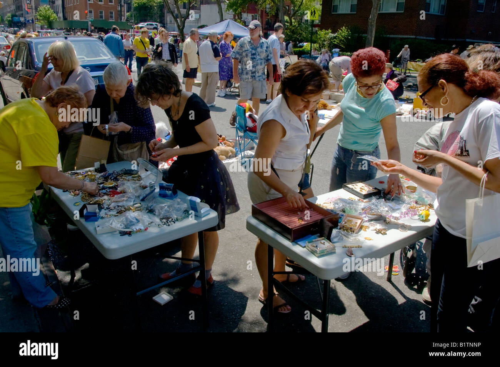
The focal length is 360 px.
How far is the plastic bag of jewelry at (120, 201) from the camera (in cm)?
256.4
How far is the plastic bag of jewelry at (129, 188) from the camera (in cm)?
278.9
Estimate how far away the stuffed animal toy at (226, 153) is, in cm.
612.9
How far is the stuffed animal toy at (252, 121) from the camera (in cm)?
594.1
